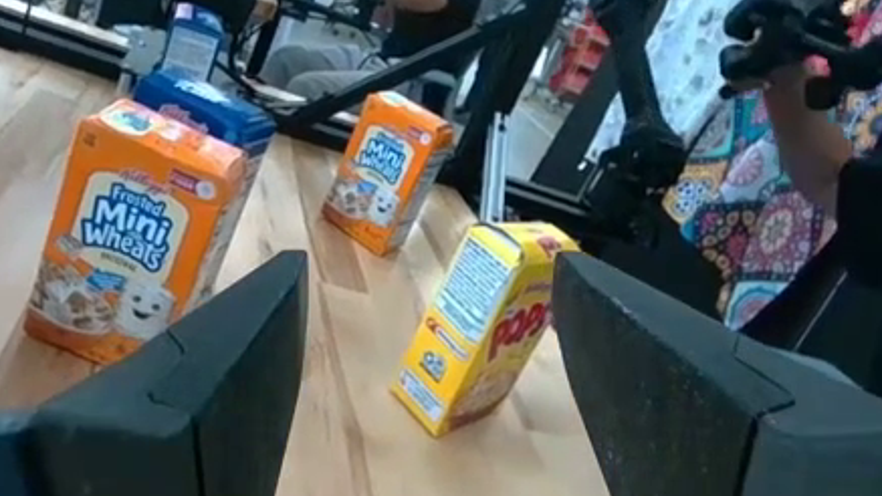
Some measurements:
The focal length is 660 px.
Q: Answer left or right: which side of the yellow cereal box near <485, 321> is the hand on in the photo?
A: left
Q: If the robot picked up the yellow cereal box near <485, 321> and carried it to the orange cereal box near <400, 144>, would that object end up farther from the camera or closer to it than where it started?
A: farther
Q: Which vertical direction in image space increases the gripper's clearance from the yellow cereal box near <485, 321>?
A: up
